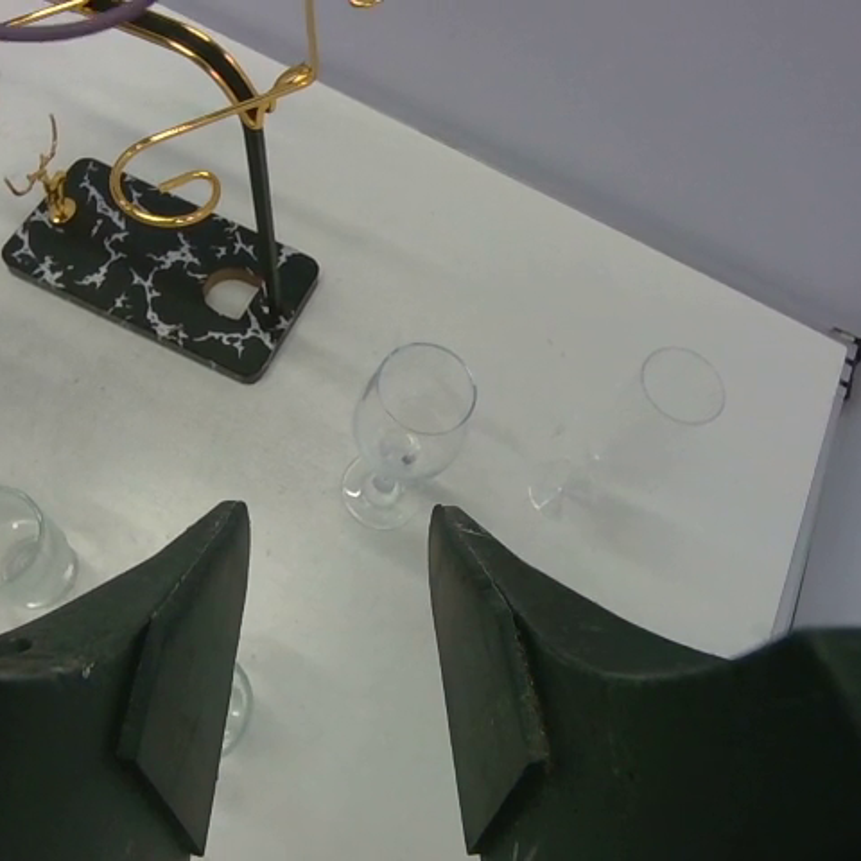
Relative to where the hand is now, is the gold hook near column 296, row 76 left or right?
left
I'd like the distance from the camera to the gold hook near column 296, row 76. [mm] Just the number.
389
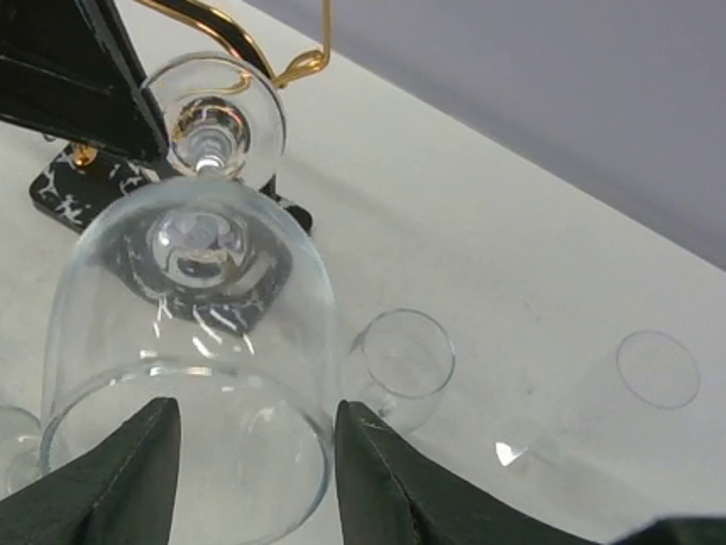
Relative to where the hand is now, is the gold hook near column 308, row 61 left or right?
right
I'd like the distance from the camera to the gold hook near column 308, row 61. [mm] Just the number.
402
